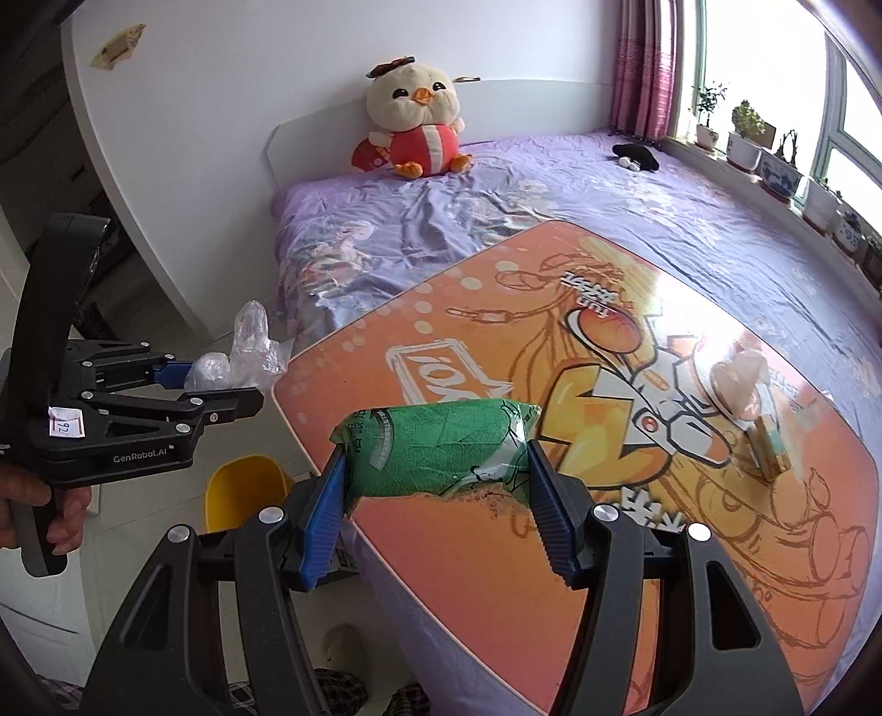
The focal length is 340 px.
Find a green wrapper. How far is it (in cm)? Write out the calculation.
Location: (439, 448)
Endpoints: (347, 458), (525, 451)
Size in pixels = √((525 − 347)² + (458 − 451)²) = 178 px
Physical size ≈ 5.8 cm
Depth = focal length × physical size / size in pixels = 340 × 5.8 / 178 = 11.1 cm
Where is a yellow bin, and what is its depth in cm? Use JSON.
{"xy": [252, 483], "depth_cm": 64.3}
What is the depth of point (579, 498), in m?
0.079
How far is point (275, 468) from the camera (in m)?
0.613
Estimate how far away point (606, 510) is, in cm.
7.0
